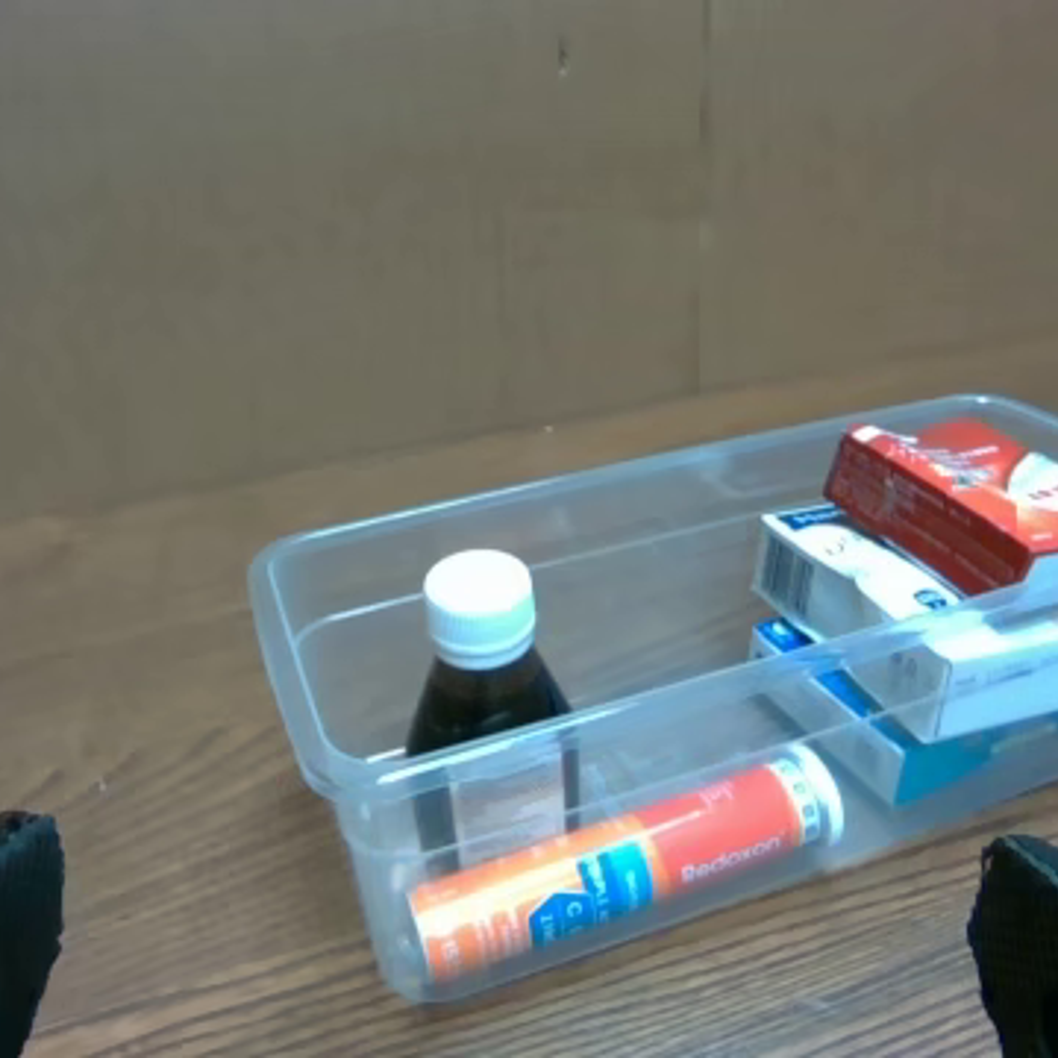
**Question:** After setting the jaws for the container at pixel (633,533) and then reaching for the white cap at pixel (483,612), is the jaw gap too wide or too narrow?
**Answer:** Too wide

**Question:** If only a small patch of counter is free, is the white cap at pixel (483,612) the worse one to put there rather than the container at pixel (633,533)?
**Answer:** No

